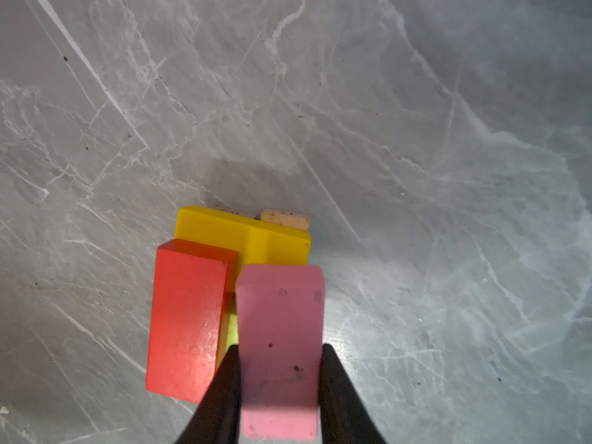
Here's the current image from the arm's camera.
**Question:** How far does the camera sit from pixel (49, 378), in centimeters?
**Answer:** It's roughly 15.9 centimeters from the lens.

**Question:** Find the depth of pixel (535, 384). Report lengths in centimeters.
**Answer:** About 14.5 centimeters from the camera.

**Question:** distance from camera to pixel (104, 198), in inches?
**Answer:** It's roughly 5.4 inches from the lens.

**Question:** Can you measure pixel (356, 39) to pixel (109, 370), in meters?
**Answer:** Estimated: 0.231 meters.

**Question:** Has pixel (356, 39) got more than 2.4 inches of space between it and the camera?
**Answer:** Yes

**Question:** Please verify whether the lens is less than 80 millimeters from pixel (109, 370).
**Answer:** No

